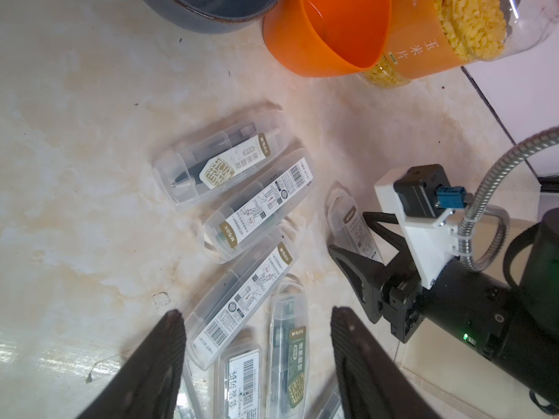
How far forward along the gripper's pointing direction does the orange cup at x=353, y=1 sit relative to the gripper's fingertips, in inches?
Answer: It's 11 in.
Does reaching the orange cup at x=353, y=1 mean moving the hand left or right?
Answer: I'm going with right.
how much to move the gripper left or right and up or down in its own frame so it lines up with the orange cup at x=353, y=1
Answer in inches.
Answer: The gripper should go 4 in to the right and 4 in up.
